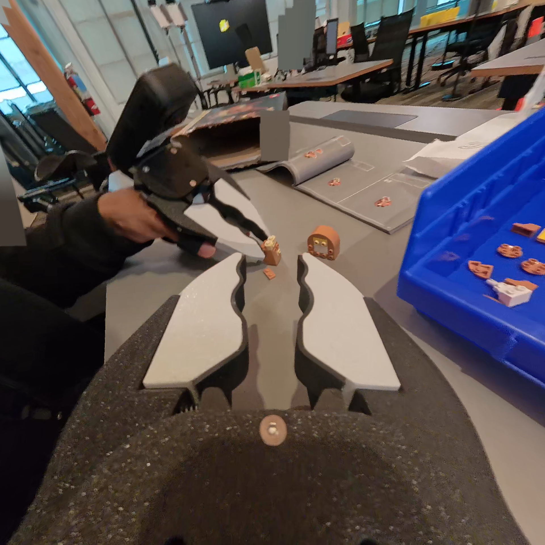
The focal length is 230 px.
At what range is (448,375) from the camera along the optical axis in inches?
6.07

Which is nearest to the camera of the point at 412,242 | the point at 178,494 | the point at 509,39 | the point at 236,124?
the point at 178,494

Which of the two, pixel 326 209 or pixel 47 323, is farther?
pixel 326 209

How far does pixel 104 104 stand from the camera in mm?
4787

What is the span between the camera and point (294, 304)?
0.222 meters

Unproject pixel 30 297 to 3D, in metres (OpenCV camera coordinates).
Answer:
(-0.238, 0.025, 0.225)

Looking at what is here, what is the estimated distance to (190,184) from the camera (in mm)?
230

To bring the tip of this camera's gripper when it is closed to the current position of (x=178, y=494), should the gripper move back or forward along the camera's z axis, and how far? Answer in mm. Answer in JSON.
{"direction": "back", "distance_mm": 103}

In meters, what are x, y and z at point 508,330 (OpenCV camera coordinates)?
(0.123, 0.030, 0.119)

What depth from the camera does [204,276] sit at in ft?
0.342

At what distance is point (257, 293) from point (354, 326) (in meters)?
0.166

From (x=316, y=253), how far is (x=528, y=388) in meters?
0.184

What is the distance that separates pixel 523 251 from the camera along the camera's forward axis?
0.205 m

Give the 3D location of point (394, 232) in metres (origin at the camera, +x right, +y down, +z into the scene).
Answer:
(0.141, -0.047, 0.264)

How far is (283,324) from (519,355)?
0.488 feet

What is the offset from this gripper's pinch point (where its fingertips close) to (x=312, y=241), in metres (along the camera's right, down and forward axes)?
(0.044, -0.024, 0.107)

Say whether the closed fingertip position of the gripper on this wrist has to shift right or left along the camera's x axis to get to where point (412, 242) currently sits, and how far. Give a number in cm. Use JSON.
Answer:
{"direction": "right", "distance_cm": 8.9}

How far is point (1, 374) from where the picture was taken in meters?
0.159

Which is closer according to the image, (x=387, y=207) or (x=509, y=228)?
(x=509, y=228)

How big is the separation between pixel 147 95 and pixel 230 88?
4.789m

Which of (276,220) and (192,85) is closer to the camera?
(192,85)

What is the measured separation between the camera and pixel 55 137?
5.508 feet

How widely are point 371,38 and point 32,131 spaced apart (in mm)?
5123

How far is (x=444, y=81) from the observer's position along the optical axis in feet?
11.941

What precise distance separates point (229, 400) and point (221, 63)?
608.4 centimetres

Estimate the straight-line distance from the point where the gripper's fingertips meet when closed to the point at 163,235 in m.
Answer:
0.162

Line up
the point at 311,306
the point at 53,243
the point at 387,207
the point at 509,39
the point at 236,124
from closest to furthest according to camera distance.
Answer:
1. the point at 311,306
2. the point at 53,243
3. the point at 387,207
4. the point at 236,124
5. the point at 509,39
